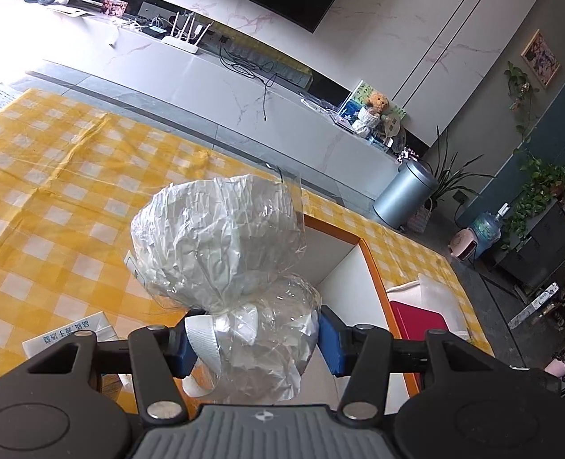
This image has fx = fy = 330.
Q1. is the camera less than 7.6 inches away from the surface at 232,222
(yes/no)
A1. Yes

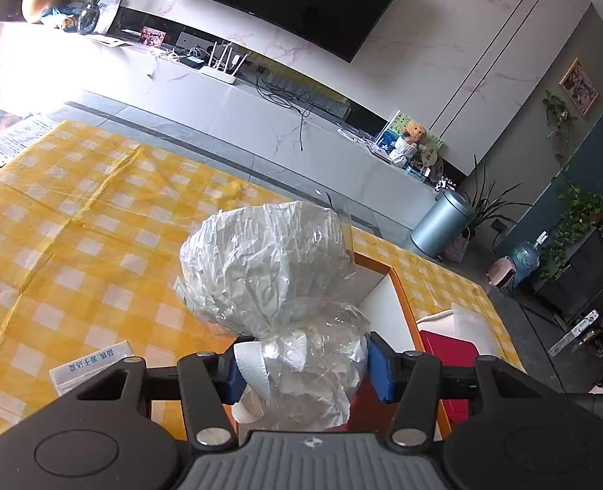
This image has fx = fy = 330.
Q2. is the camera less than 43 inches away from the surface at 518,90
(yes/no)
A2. No

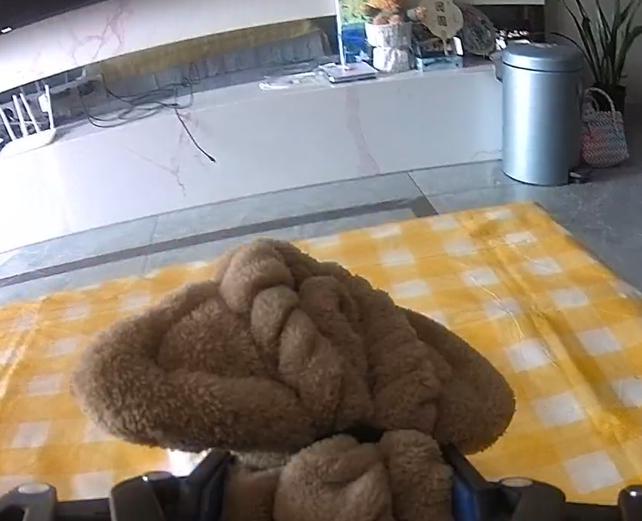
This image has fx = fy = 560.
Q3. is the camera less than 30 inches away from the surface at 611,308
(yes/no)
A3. Yes

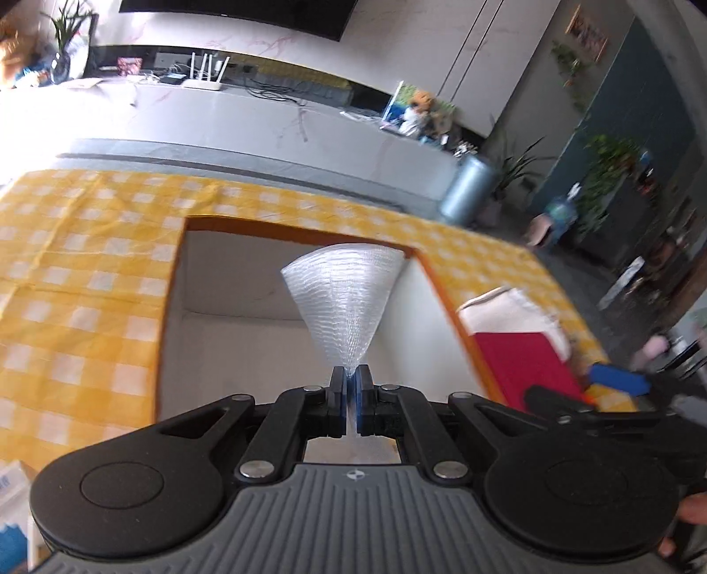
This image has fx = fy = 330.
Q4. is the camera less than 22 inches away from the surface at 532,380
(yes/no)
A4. Yes

